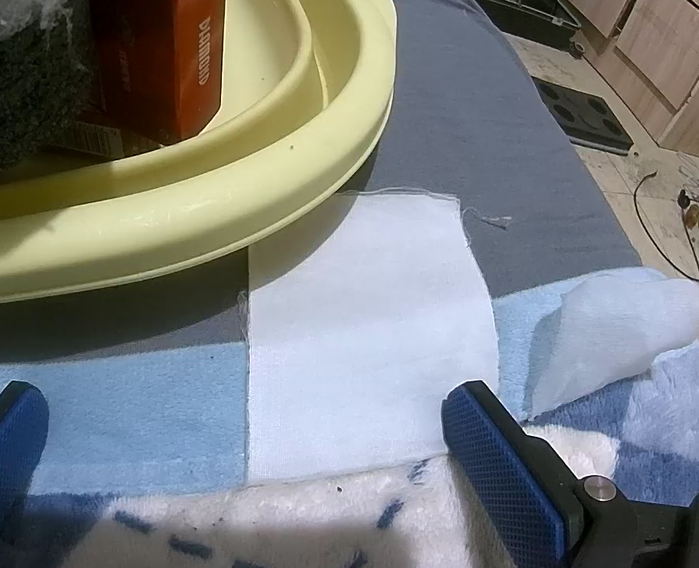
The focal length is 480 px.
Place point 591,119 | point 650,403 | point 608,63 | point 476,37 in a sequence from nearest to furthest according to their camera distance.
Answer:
point 650,403, point 476,37, point 591,119, point 608,63

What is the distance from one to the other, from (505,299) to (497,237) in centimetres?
2.2

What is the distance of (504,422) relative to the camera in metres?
0.09

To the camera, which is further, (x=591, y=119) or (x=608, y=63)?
(x=608, y=63)

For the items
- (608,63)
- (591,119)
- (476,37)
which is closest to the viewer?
(476,37)

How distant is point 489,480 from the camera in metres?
0.08

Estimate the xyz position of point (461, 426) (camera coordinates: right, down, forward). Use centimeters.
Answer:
(2.3, 2.9, 9.4)

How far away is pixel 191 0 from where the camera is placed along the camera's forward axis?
3.19 inches

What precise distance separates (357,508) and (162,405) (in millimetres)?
44

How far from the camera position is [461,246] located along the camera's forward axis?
12.8 cm

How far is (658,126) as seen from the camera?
1.23 meters

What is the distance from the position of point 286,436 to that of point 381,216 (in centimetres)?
6.4

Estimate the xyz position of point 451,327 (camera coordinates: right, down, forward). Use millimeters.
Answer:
(24, 10, 113)

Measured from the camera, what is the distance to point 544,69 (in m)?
1.27

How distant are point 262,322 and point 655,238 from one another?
3.735 ft

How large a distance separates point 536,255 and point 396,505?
0.264ft

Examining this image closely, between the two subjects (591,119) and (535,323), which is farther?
(591,119)

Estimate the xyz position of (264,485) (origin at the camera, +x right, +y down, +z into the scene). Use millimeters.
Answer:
(-15, 39, 87)

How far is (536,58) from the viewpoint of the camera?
1.30m

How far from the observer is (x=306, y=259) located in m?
0.12

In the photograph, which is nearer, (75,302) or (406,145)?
(75,302)

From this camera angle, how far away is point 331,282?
4.50 inches

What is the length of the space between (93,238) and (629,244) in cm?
16.2
